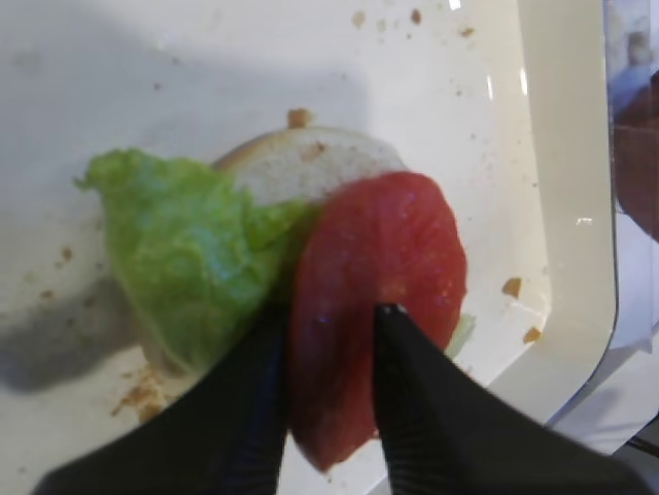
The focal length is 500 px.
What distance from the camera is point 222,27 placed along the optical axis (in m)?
0.117

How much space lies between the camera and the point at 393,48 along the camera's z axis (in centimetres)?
14.5

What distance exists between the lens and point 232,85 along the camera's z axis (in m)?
0.122

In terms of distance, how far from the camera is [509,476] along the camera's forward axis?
0.175 ft

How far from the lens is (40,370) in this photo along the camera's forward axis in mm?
115

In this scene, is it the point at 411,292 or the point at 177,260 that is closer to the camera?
the point at 177,260

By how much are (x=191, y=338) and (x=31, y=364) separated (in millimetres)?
40

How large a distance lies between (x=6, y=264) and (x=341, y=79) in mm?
91

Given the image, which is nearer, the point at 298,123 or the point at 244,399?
the point at 244,399

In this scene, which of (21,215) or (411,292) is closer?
(21,215)

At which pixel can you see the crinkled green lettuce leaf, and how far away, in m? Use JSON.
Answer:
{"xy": [181, 252], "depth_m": 0.100}

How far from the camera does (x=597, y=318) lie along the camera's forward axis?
0.707 ft

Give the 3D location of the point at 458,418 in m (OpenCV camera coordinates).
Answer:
(0.018, 0.027, 0.070)

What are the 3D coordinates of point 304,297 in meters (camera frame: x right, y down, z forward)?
(-0.006, 0.016, 0.107)

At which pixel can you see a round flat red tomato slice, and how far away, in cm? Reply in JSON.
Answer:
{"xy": [375, 293], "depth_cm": 12.1}

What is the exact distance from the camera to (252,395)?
3.06 inches

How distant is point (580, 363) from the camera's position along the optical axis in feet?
0.712

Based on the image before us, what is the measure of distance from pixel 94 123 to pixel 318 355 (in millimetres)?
69

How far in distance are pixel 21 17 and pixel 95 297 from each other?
0.060 metres
